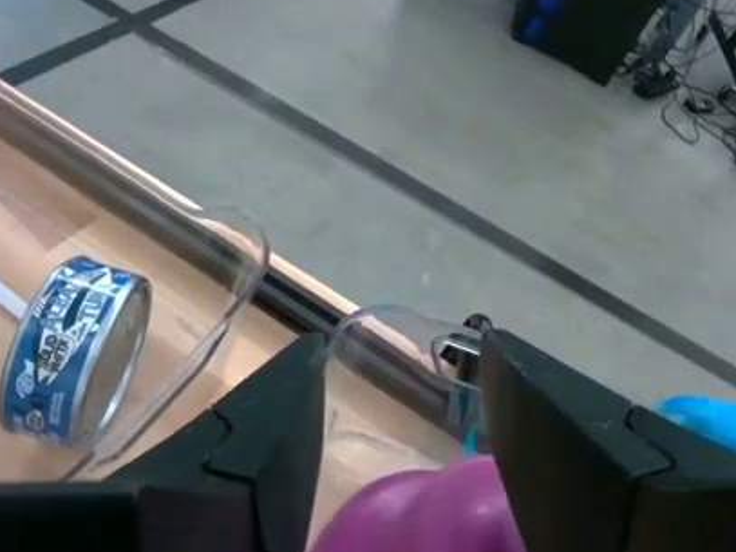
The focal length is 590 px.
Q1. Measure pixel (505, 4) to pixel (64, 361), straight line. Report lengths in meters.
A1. 2.847 m.

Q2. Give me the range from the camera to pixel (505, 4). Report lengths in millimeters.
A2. 2669 mm.

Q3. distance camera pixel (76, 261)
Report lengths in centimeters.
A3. 26.7 cm.

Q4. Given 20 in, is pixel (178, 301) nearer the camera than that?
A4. Yep.

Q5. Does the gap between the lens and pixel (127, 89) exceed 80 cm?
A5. Yep.

